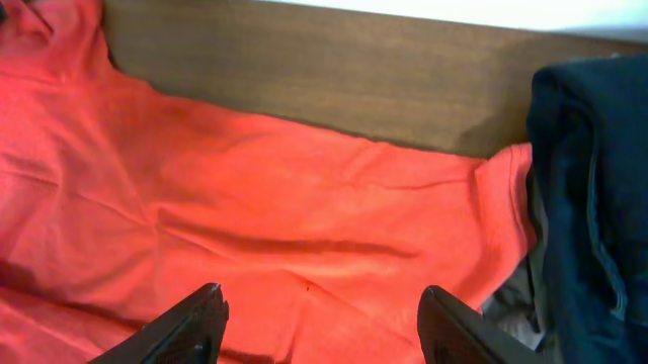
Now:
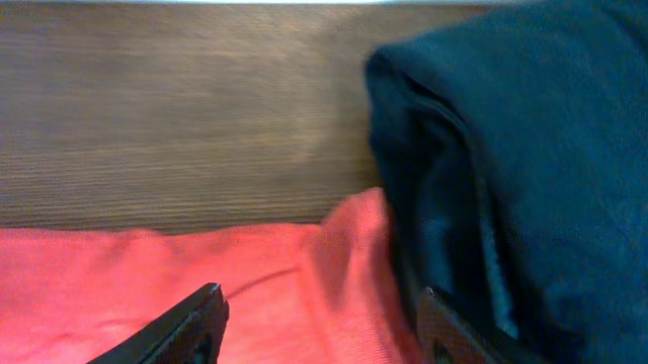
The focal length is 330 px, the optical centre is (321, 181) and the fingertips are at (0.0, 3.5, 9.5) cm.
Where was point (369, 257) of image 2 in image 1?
[516, 178]
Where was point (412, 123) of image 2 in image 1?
[560, 113]
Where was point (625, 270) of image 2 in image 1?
out of view
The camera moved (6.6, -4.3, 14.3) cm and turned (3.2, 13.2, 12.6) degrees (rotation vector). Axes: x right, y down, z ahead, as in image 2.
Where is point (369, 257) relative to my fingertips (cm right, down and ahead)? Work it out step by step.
Same point in image 1: (516, 178)
Lens distortion: small
Without the rotation = (516, 178) rotated by (-3.2, -13.2, -12.6) degrees = (422, 165)
Shift in y = 165 - 257 = -92 px
Pixels from centre = 165 - 181 = -16 px
Depth = (focal length * move down - pixels from centre * move ahead) / shift = (330 * (-4.3) - (-16) * 14.3) / (-92) = (-1419 - (-228.8)) / (-92) = -1190.2 / (-92) = 12.9 cm
Right of the camera = (x - centre x) * depth / focal length = (369 - 321) * 12.9 / 330 = 1.9 cm
Down from the camera = (y - centre y) * depth / focal length = (257 - 181) * 12.9 / 330 = 3.0 cm
Offset = (right, down, depth) - fingertips = (1.9, 3.0, 12.9) - (0.0, 3.5, 9.5) = (1.9, -0.5, 3.4) cm
Would closing now pinch that exact spot? no
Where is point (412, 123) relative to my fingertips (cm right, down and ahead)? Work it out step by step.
Same point in image 1: (560, 113)
Lens distortion: small, but the point shifts too little to triangulate reliably
Depth by eye ~ 12.6 cm
Right of the camera = (x - centre x) * depth / focal length = (412 - 321) * 12.6 / 330 = 3.5 cm
Down from the camera = (y - centre y) * depth / focal length = (123 - 181) * 12.6 / 330 = -2.2 cm
Offset = (right, down, depth) - fingertips = (3.5, -2.2, 12.6) - (0.0, 3.5, 9.5) = (3.5, -5.7, 3.1) cm
Would closing now pinch that exact spot? no
